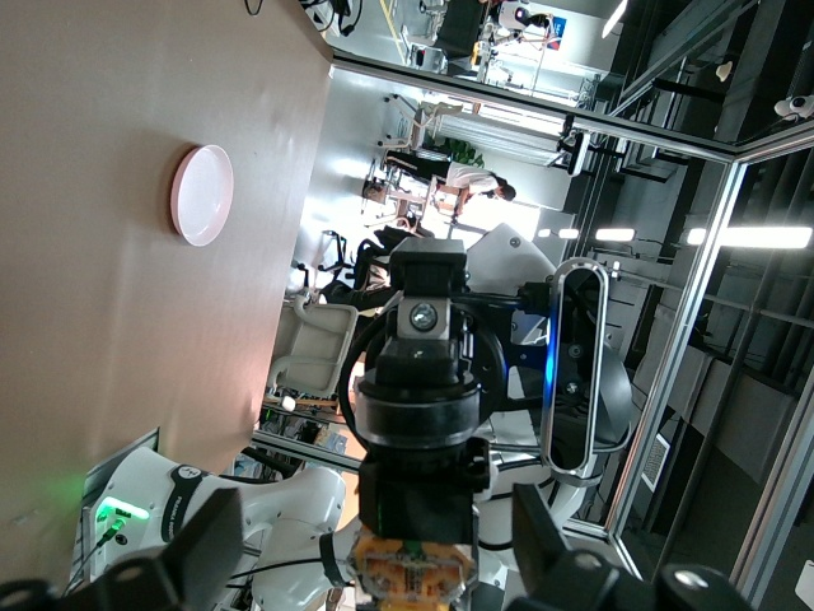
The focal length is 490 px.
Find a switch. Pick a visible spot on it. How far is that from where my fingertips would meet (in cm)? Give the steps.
Where the fingertips would meet: at (380, 497), depth: about 16.4 cm
Switch: at (412, 565), depth: about 24.6 cm
Ahead = object depth - fingertip depth = 24.6 - 16.4 = 8.2 cm
Right of the fingertips: about 1.1 cm
Down from the fingertips: about 6.6 cm
Straight-line distance = sqrt(ahead^2 + right^2 + down^2) = sqrt(8.2^2 + 1.1^2 + 6.6^2) = 10.6 cm
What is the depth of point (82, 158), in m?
0.606
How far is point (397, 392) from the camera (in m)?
0.246
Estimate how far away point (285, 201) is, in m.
1.310
